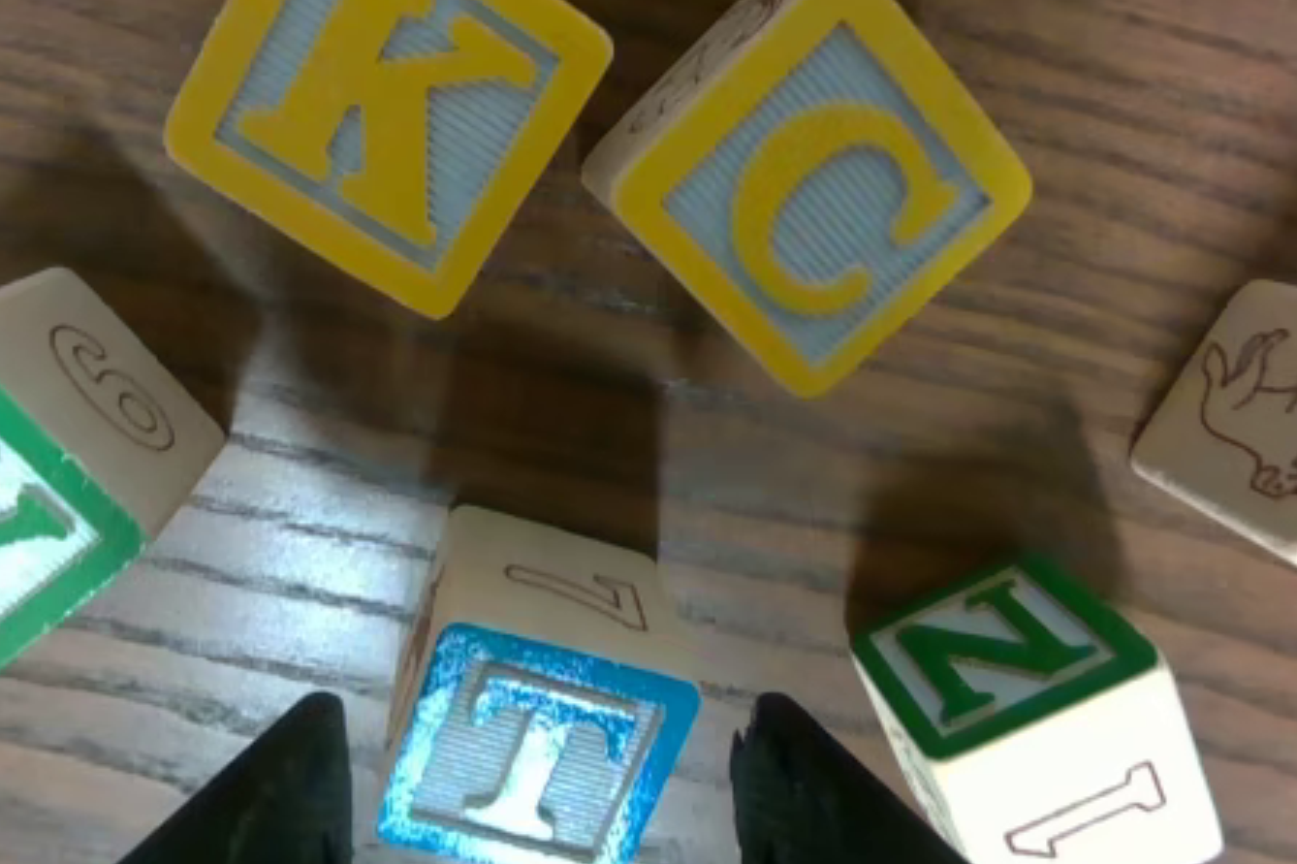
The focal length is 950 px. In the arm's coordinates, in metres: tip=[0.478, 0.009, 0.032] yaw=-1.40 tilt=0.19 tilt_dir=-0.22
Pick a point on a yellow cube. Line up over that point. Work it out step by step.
Yellow cube: at (809, 170)
Where the gripper would land: (523, 713)
Offset right in the image ≈ 0.025 m
Offset up in the image ≈ 0.057 m
Image right, in the arm's axes = (cos(yaw), sin(yaw)) = (cos(-1.40), sin(-1.40)) = (0.170, -0.985)
Image up, in the arm's axes = (-sin(yaw), cos(yaw)) = (0.985, 0.170)
Move = offset right × image right + offset up × image up = 0.025 × (0.170, -0.985) + 0.057 × (0.985, 0.170) = (0.060, -0.015) m
New position = tip + move = (0.478, 0.009) + (0.060, -0.015) = (0.538, -0.006) m
Distance to move = √(0.060² + (-0.015)²) = 0.062 m
Lined up before the move (within 0.02 m)? 0.062 ≥ 0.02, so no
